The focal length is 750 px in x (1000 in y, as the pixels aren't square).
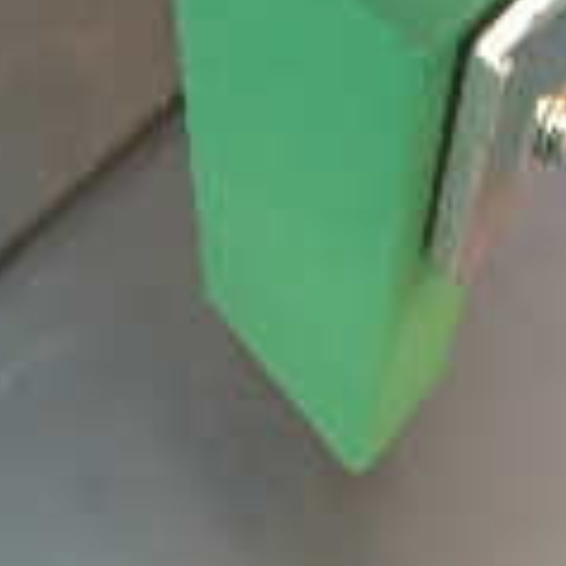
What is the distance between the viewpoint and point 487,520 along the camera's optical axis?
223mm

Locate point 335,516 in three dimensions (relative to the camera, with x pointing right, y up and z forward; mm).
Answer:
(16, -52, 222)

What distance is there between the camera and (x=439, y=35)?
0.11 meters

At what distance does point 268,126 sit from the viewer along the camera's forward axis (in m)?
0.14

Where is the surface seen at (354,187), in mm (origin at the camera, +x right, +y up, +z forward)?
(13, 13, 133)

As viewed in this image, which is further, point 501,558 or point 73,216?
point 73,216

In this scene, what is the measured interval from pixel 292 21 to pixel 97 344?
14.1 cm

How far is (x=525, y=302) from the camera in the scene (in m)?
0.25

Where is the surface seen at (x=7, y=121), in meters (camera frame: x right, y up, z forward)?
(-0.090, 0.040, 0.244)

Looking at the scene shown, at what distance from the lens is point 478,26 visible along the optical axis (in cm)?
11.3

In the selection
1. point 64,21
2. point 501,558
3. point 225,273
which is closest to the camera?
point 225,273

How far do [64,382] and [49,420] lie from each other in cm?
1.0

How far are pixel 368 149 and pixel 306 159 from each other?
18mm

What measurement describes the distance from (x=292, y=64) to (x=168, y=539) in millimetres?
127

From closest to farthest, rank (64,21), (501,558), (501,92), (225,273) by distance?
(501,92) → (225,273) → (501,558) → (64,21)

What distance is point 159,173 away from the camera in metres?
0.27

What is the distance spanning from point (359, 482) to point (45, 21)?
6.00 inches

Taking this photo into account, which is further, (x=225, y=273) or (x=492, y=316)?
(x=492, y=316)

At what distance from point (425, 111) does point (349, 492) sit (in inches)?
5.09

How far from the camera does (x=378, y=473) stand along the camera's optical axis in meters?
0.23

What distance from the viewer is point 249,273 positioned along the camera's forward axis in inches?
7.27

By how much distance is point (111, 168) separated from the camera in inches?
10.69

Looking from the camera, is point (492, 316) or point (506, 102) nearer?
point (506, 102)
